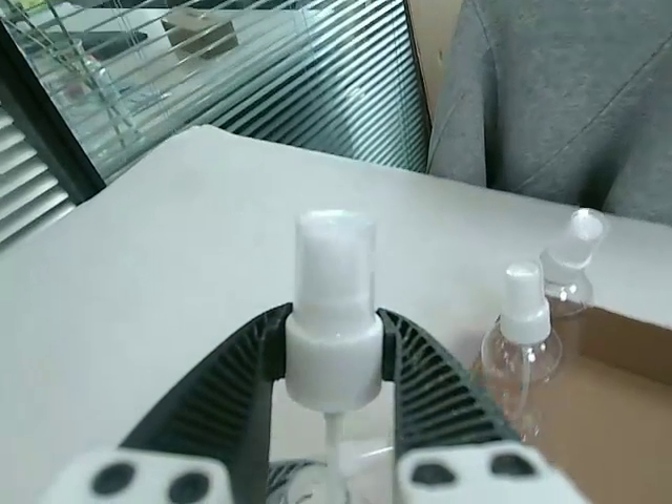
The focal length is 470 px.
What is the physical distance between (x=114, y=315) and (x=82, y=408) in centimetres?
10.3

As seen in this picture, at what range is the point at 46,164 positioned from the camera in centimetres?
63.5

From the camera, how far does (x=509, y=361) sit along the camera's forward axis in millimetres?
281

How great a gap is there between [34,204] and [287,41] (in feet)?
1.909

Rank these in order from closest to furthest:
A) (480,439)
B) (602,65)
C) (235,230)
(480,439), (602,65), (235,230)

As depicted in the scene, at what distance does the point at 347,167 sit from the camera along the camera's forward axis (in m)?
0.614

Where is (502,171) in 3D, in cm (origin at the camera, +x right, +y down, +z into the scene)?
(18.1, -9.3, 54.5)

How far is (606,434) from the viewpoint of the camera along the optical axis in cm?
31.6

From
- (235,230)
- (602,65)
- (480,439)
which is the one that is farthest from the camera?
(235,230)

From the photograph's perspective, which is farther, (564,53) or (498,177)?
(498,177)

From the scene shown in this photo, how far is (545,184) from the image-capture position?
1.673 ft

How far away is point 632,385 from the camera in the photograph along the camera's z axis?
33.8 centimetres

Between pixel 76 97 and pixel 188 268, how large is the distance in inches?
13.52

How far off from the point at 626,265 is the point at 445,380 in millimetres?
403

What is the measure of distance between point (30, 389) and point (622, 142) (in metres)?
0.576

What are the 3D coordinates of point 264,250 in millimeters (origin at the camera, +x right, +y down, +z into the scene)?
(-88, -2, 512)

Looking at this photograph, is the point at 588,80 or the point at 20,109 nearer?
the point at 588,80

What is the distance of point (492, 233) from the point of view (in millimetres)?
479

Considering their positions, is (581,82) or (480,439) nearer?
(480,439)

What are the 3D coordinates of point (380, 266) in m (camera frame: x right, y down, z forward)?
(0.036, 0.014, 0.471)

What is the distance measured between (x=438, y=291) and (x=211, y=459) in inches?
14.62

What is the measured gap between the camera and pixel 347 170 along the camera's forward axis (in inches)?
23.94

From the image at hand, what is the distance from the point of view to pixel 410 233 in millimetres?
498
